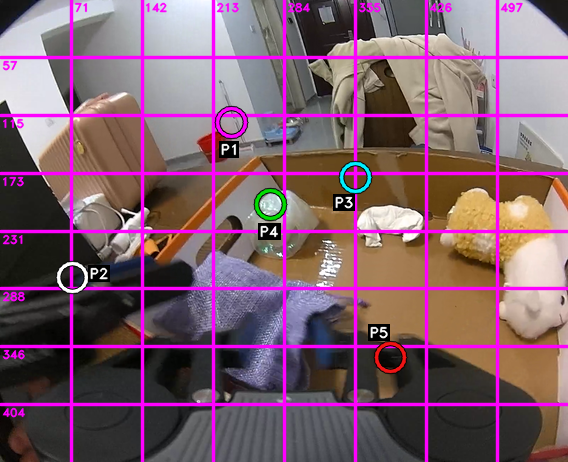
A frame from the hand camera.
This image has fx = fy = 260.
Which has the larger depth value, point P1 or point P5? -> point P1
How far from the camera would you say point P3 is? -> 0.258 m
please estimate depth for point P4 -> 0.240 m
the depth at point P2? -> 0.131 m
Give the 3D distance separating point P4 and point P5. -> 0.184 m
